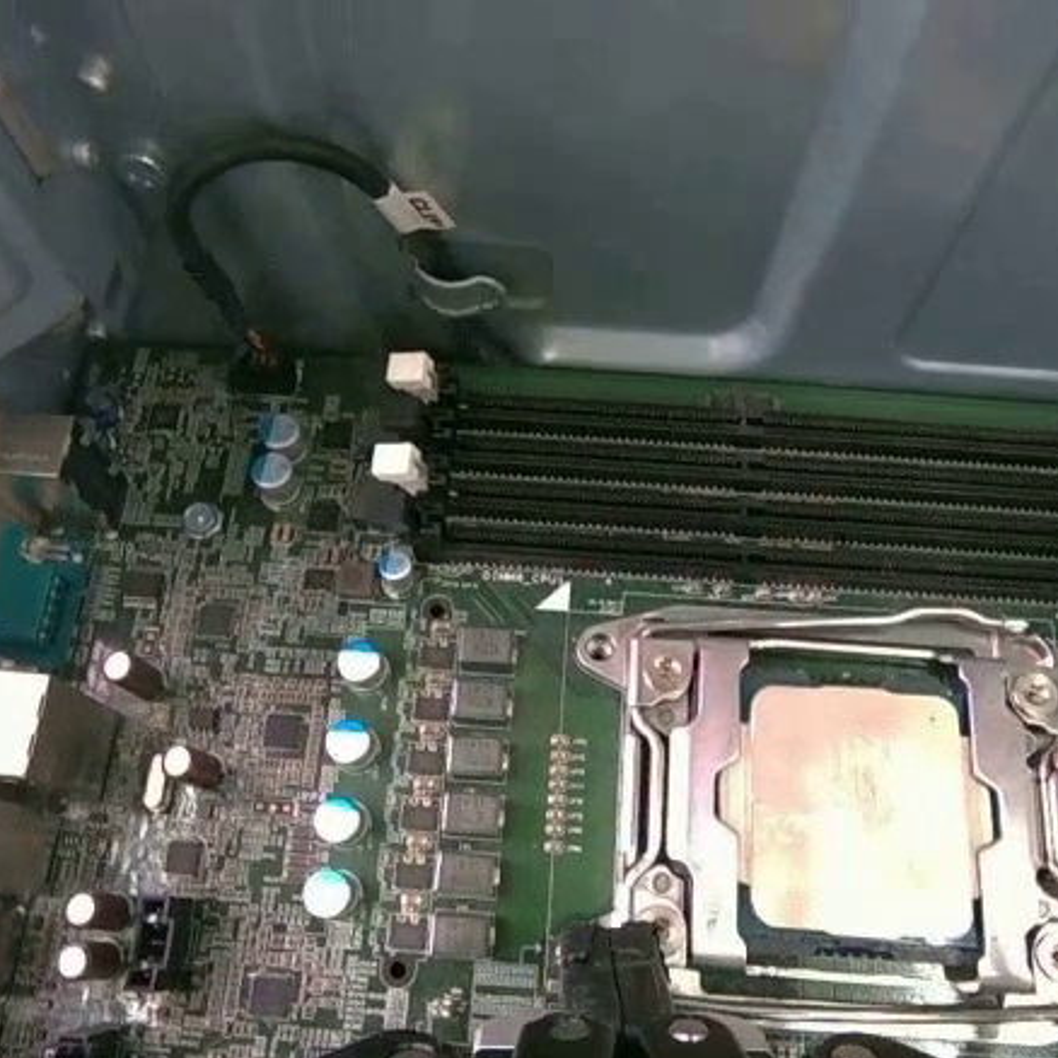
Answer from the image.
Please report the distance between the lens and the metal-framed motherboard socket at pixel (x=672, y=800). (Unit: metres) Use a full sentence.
From the viewpoint of this photo, the metal-framed motherboard socket at pixel (x=672, y=800) is 0.171 metres away.
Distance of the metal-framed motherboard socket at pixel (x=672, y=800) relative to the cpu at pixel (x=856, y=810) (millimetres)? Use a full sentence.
A straight line from the cpu at pixel (x=856, y=810) to the metal-framed motherboard socket at pixel (x=672, y=800) would be 32 millimetres long.
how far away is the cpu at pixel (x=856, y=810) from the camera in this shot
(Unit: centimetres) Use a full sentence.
From the viewpoint of this photo, the cpu at pixel (x=856, y=810) is 16.8 centimetres away.
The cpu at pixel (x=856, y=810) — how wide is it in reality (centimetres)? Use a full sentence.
The width across the cpu at pixel (x=856, y=810) works out to 4.4 centimetres.
